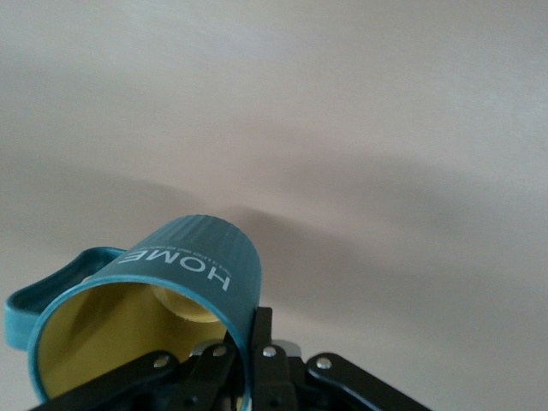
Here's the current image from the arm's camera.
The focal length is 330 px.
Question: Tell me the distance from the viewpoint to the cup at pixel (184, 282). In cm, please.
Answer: 11.7 cm

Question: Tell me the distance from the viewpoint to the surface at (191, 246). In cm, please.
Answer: 14.1 cm

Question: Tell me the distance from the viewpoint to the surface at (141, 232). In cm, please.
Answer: 28.9 cm

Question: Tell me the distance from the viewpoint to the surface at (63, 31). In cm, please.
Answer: 23.9 cm

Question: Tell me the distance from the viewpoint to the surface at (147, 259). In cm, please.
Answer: 12.5 cm

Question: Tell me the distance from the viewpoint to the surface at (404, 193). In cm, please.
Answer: 26.8 cm

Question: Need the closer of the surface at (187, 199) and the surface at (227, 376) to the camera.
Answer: the surface at (227, 376)

